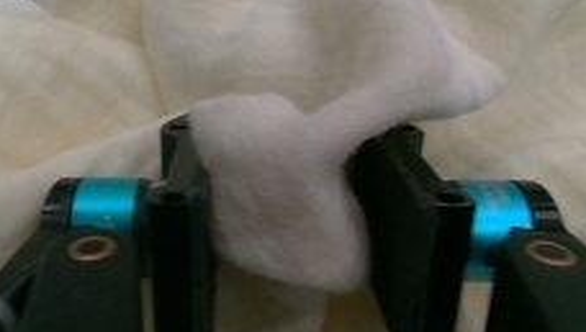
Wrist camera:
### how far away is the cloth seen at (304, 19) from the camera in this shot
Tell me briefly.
Looks like 11.1 centimetres.

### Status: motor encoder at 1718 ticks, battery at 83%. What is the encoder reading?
1718 ticks

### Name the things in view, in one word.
Fabric

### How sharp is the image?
The image is rather soft and blurry.

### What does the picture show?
A black gripper with shiny blue parts holds a bunched piece of pale fabric above more cream-coloured fabric.

